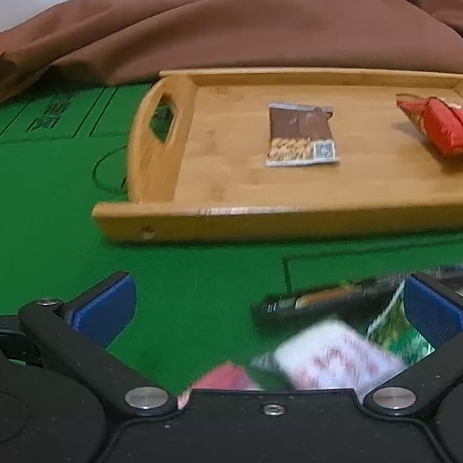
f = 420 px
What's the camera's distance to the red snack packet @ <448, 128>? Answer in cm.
30.7 centimeters

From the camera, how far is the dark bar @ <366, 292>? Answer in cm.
19.6 centimeters

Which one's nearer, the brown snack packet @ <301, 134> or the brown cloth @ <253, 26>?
The brown snack packet

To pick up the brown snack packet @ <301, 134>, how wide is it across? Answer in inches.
1.9 inches

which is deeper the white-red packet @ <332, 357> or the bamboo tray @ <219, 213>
The bamboo tray

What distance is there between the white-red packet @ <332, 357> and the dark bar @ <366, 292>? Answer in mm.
51 millimeters

